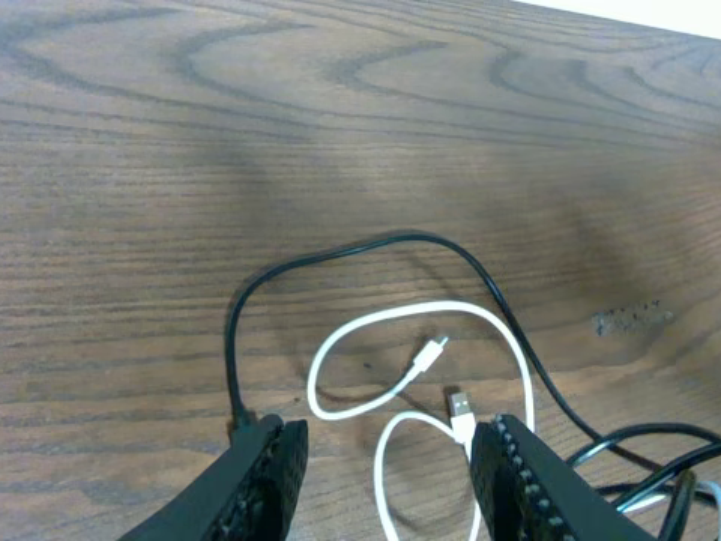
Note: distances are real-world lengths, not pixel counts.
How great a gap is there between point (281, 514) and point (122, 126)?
0.255m

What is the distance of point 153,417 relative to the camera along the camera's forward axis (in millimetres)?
233

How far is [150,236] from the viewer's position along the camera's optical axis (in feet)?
0.862

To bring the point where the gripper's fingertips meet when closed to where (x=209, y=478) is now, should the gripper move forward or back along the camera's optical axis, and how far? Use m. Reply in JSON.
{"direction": "back", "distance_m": 0.026}

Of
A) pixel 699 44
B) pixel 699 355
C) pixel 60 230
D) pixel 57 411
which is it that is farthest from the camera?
pixel 699 44

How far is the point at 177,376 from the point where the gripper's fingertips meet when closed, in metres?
0.176

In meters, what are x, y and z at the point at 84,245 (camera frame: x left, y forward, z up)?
(0.137, 0.251, 0.012)

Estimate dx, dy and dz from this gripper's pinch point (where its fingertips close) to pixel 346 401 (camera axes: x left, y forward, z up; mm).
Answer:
(12, 167, -37)

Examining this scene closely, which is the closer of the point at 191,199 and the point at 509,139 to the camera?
the point at 191,199

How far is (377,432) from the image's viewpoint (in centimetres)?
26.2

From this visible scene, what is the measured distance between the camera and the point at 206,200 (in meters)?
0.279

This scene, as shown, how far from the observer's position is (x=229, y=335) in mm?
256

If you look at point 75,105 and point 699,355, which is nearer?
point 75,105

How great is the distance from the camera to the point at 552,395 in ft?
0.992

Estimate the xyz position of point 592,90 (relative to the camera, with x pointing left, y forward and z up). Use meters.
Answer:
(-0.211, 0.429, 0.163)

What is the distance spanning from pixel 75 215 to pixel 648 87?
49.6 cm

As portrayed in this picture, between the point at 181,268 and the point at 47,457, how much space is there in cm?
10.2

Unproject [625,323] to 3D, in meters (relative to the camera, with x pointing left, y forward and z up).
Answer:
(-0.193, 0.343, -0.039)

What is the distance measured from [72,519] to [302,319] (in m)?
0.133

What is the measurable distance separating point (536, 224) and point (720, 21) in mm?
406

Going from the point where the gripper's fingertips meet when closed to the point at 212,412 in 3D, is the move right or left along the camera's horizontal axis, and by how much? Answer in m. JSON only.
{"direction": "left", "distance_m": 0.077}

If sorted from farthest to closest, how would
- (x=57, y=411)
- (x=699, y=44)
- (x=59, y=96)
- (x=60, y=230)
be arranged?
(x=699, y=44) > (x=59, y=96) > (x=60, y=230) > (x=57, y=411)

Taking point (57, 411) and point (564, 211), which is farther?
point (564, 211)

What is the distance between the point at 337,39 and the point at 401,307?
20.2 centimetres

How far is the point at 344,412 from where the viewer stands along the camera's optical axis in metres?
0.260

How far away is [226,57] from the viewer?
31.8 cm

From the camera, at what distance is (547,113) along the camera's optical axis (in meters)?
0.398
